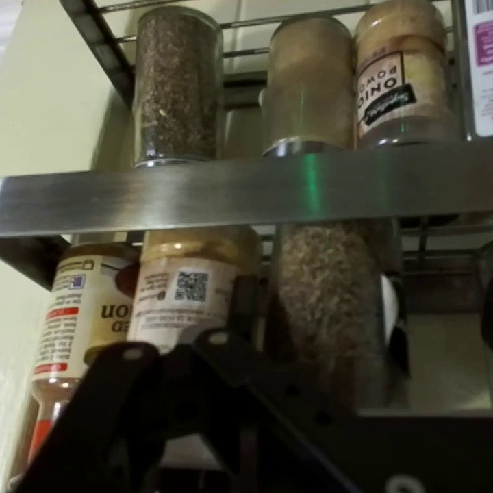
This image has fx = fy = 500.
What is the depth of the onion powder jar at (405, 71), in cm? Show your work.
Physical size ≈ 3.9 cm
Edge pixels: (355, 76), (446, 67)
Apparent size = sqrt((446 - 355)^2 + (76 - 67)^2) = 91 px
Distance from the camera = focal length * physical size / apparent size = 500 * 3.9 / 91 = 21.4 cm
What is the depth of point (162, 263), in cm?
16.4
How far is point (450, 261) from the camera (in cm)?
21.4
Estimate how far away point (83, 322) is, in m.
0.18
